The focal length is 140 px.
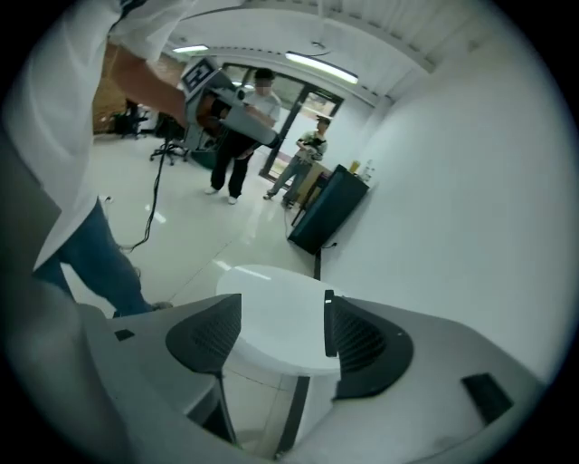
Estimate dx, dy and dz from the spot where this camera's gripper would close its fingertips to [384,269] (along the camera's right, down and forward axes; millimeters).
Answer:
(530, 161, 512)

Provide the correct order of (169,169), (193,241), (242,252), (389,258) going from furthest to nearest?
(169,169), (242,252), (193,241), (389,258)

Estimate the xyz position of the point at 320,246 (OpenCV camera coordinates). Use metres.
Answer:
(0.444, 0.223, 1.685)

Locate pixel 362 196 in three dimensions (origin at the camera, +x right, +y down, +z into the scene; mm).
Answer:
(797, -344, 1289)

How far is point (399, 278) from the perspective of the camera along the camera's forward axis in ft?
1.63

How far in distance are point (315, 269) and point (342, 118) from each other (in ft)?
9.88

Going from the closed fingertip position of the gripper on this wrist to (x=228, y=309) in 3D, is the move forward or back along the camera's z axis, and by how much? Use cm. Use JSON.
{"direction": "back", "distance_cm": 3.3}

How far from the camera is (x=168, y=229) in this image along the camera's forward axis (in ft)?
3.11

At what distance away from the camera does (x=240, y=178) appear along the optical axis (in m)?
1.66

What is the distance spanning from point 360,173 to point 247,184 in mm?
2078

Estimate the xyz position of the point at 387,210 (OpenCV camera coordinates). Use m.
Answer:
(0.729, -0.133, 0.839)

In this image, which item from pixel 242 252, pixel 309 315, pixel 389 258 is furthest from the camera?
pixel 242 252

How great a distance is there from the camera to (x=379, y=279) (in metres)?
0.61

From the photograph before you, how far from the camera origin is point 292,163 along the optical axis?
219.1cm

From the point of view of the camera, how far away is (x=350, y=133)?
235.4 centimetres

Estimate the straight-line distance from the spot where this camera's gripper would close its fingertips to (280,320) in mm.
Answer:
416

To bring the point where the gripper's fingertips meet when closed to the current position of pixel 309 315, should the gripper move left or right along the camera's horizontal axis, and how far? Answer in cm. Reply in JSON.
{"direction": "right", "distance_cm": 10.0}

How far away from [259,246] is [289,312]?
38.38 inches

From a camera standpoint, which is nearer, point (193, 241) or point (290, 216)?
point (193, 241)

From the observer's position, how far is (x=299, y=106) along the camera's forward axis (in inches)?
99.32

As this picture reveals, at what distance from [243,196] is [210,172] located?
84.5 centimetres

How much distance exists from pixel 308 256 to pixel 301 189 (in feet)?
5.56

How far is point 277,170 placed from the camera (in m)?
3.36

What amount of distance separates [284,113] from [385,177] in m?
2.96

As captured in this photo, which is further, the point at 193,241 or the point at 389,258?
the point at 193,241

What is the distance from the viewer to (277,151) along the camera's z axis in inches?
123.14

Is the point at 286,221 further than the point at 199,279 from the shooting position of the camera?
Yes
